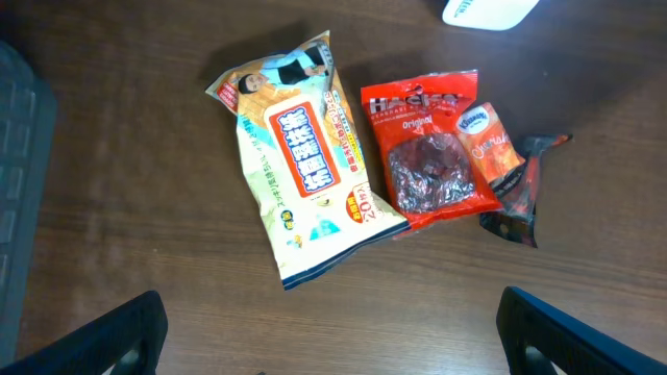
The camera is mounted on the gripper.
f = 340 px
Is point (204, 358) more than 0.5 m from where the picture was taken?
No.
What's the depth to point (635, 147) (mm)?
397 mm.
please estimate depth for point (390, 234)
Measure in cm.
33.7 cm.
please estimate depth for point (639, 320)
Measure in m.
0.381 m.
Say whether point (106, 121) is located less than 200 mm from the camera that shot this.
No.
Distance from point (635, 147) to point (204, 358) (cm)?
53.6 cm.
